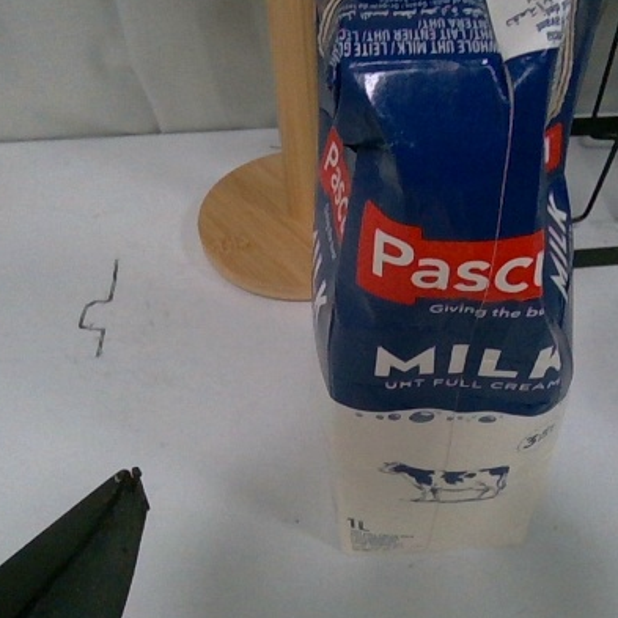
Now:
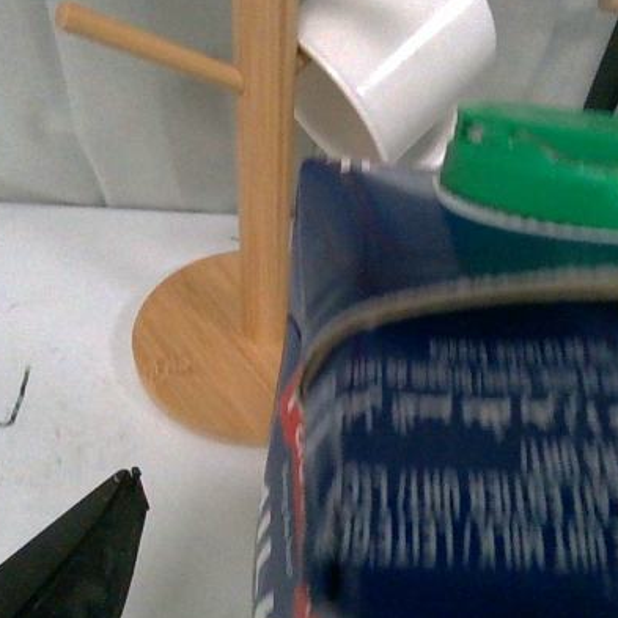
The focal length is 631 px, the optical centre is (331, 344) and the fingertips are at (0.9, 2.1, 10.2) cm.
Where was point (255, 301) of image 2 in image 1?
[296, 179]
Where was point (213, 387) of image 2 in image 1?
[269, 256]
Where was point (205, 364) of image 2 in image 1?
[260, 240]
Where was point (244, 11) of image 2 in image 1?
out of view
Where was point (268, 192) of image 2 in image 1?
[298, 79]
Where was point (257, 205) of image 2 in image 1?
[290, 90]
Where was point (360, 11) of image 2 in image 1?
out of view
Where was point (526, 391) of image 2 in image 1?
[424, 6]
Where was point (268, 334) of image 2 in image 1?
[308, 209]
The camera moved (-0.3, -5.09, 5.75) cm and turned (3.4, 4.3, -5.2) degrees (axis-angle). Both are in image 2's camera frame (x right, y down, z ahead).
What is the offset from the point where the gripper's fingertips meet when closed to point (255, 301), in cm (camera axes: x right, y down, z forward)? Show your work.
Same point in image 1: (296, 179)
Lens distortion: small
With the camera's turn undone = (296, 179) rotated by (-3.4, -4.3, 5.2) degrees = (262, 213)
Disparity in y = 213 − 301 = -88 px
Pixels from centre = 213 − 344 = -131 px
Depth = (focal length × move down − pixels from centre × move ahead) ÷ disparity = (631 × (-5.09) − (-131) × 5.75) ÷ (-88) = (-3211.79 − (-753.25)) ÷ (-88) = -2458.54 ÷ (-88) = 27.9 cm
Right of the camera = (x − centre x) × depth ÷ focal length = (255 − 331) × 27.9 ÷ 631 = -3.4 cm
Down from the camera = (y − centre y) × depth ÷ focal length = (301 − 344) × 27.9 ÷ 631 = -1.9 cm
From the fingertips = (right, down, depth) − fingertips = (-3.4, -1.9, 27.9) − (0.9, 2.1, 10.2) = (-4.3, -4.0, 17.7) cm
Between the fingers? no
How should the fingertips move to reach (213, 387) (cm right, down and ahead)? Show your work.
Same point in image 1: (269, 256)
Lens distortion: small
With the camera's turn undone = (269, 256) rotated by (-3.4, -4.3, 5.2) degrees = (228, 286)
Disparity in y = 286 − 387 = -101 px
Pixels from centre = 286 − 344 = -58 px
Depth = (focal length × move down − pixels from centre × move ahead) ÷ disparity = (631 × (-5.09) − (-58) × 5.75) ÷ (-101) = (-3211.79 − (-333.5)) ÷ (-101) = -2878.29 ÷ (-101) = 28.5 cm
Right of the camera = (x − centre x) × depth ÷ focal length = (213 − 331) × 28.5 ÷ 631 = -5.3 cm
Down from the camera = (y − centre y) × depth ÷ focal length = (387 − 344) × 28.5 ÷ 631 = 1.9 cm
From the fingertips = (right, down, depth) − fingertips = (-5.3, 1.9, 28.5) − (0.9, 2.1, 10.2) = (-6.2, -0.2, 18.3) cm
Between the fingers? no
